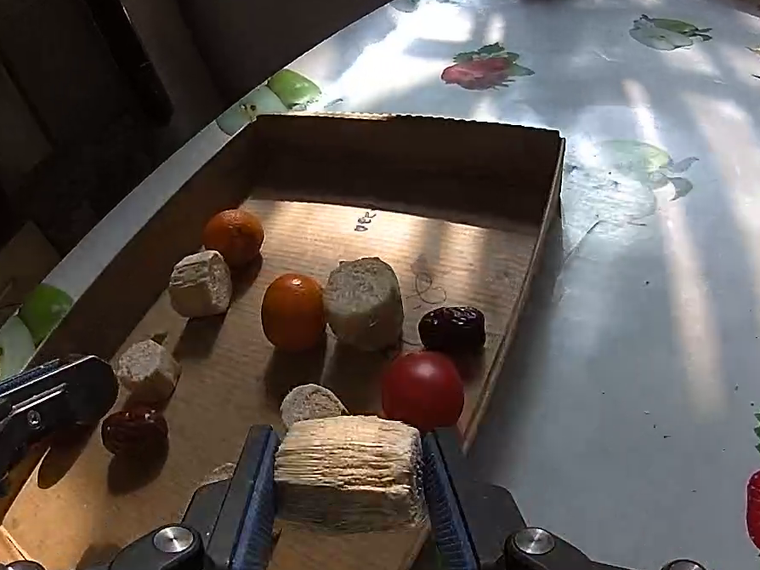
Query: If objects in the photo were listed from top to bottom, which of the beige chunk near (201, 279) or the tomato near (422, 386) would come earlier?
1) the tomato
2) the beige chunk
Result: 2
Query: Would a person facing the camera see the beige chunk near (201, 279) to the right of the tomato near (422, 386)?
1) yes
2) no
Result: 1
Query: Moving the center of a region of interest from the beige chunk near (201, 279) over to the tomato near (422, 386), is the horizontal move to the right or left?
1) left
2) right
Result: 2
